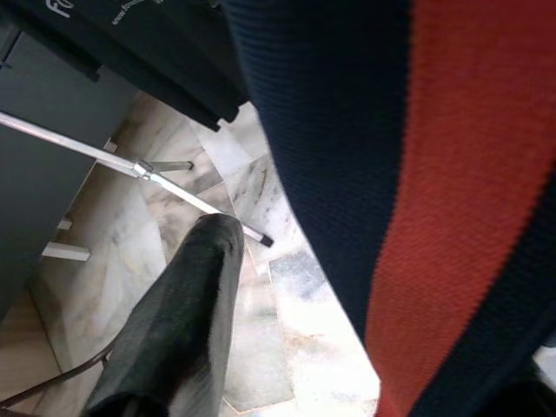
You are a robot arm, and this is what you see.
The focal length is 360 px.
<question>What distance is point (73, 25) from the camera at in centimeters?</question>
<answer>62.0 cm</answer>
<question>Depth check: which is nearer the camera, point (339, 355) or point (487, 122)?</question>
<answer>point (487, 122)</answer>
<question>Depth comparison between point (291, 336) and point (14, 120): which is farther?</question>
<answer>point (291, 336)</answer>
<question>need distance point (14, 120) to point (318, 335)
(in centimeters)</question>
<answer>72.7 cm</answer>
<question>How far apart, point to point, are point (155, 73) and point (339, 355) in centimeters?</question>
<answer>71.1 cm</answer>
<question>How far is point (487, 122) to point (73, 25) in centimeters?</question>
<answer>76.3 cm</answer>
